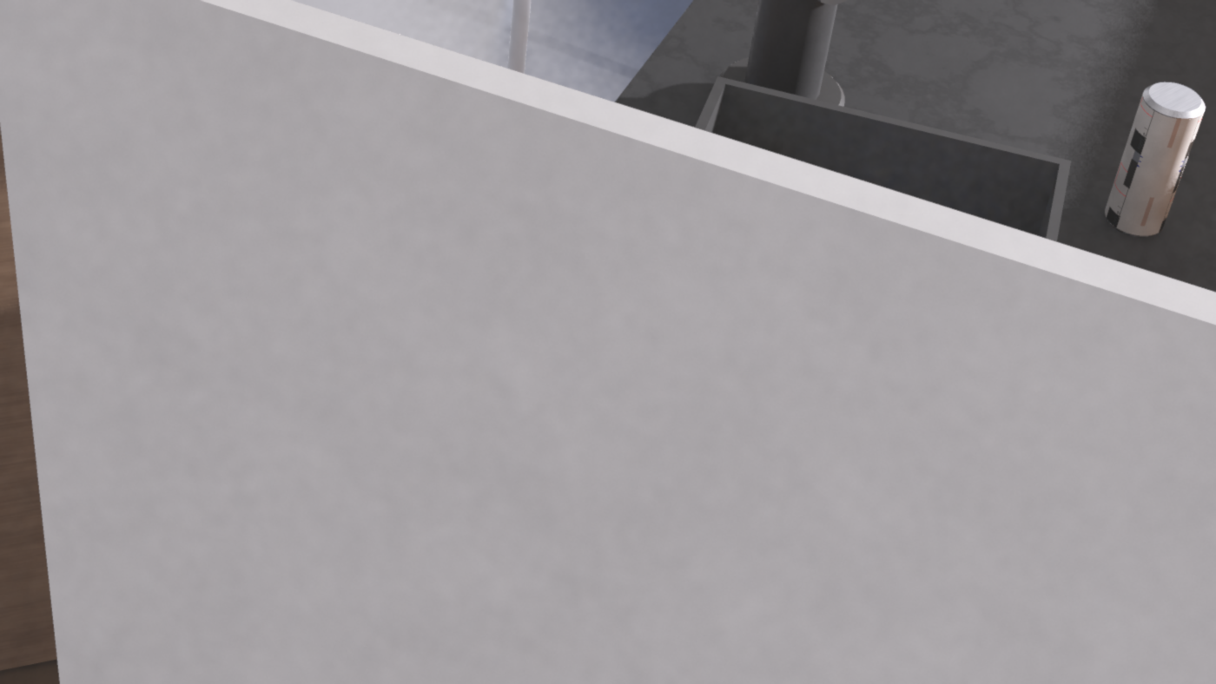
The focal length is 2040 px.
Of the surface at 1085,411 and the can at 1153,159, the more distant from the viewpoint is the can at 1153,159.
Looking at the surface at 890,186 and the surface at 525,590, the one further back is the surface at 890,186.
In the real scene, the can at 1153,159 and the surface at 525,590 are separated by 0.96 m, point to point.
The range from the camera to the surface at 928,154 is 1.69 m.
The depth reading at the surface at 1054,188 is 1.65 m.
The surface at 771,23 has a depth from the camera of 1.79 m.
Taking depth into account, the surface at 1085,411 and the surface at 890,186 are 0.94 m apart.
